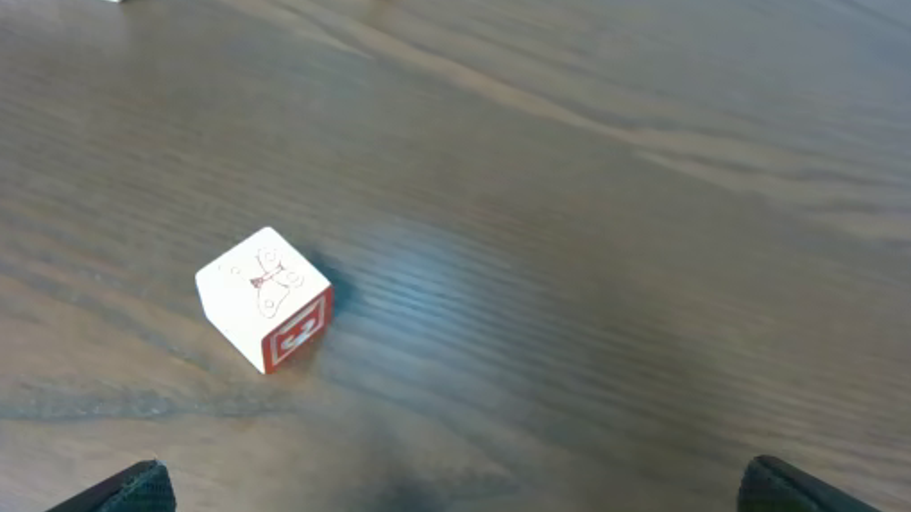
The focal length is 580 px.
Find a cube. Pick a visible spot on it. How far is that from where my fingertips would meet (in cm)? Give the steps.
Where the fingertips would meet: pixel (446, 505), depth ≈ 9.5 cm
Cube: pixel (263, 289), depth ≈ 18.0 cm
Forward = object depth − fingertip depth = 18.0 − 9.5 = 8.5 cm
Right of the fingertips ≈ -5.7 cm
Down from the fingertips ≈ -3.6 cm
Total distance = √(forward² + right² + down²) = √(8.5² + (-5.7)² + (-3.6)²) = 10.8 cm
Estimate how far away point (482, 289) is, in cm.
23.2
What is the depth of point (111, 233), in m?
0.210
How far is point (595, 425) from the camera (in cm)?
21.3
